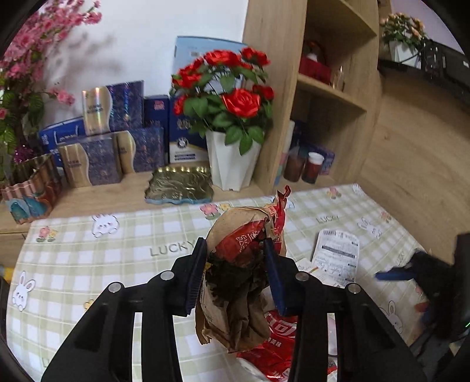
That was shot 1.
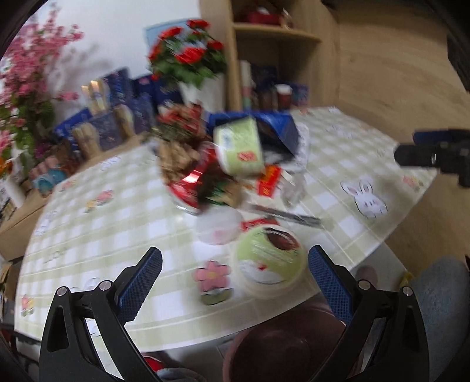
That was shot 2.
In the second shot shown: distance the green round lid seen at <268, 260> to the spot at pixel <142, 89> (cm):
83.2
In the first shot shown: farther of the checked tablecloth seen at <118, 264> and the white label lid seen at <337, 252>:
white label lid
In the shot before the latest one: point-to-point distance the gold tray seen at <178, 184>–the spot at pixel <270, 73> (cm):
45.4
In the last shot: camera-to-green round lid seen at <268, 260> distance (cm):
18.1
